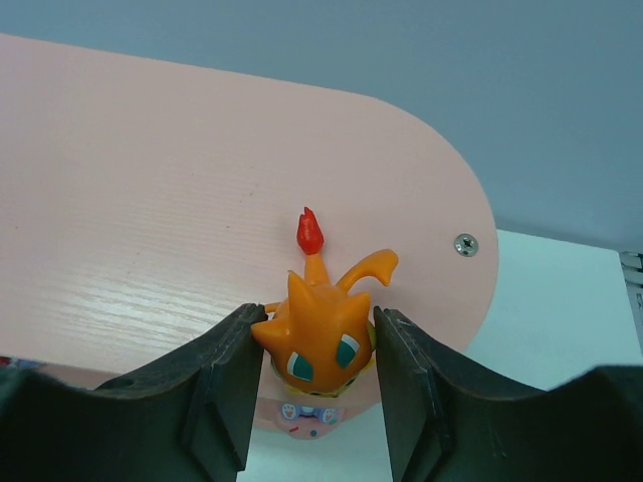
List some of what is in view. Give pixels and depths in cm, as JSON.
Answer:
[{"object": "top board", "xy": [151, 201], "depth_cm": 20.1}, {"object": "orange toy", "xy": [319, 336], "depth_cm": 12.7}]

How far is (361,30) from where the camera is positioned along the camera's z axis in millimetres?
394

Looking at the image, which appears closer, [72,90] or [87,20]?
[72,90]

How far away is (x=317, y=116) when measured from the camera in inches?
9.05

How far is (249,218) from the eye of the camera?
0.20m

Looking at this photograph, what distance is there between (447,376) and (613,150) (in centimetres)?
52.0

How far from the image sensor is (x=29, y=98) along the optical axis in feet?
0.72

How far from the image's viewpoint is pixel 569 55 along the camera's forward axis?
0.37m

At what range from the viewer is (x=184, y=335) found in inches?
6.91

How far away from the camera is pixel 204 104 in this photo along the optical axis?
227 mm

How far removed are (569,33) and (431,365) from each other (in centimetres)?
39.9

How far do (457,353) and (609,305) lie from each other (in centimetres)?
65.3

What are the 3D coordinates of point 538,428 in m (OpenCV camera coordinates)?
(0.024, 0.021, 0.044)

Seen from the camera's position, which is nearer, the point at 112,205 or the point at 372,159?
the point at 112,205

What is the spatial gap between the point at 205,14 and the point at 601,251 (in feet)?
2.20

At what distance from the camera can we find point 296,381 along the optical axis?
0.428 feet

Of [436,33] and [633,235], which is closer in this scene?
[436,33]

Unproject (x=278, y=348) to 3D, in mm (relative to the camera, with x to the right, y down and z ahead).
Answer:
(-13, 35, 125)
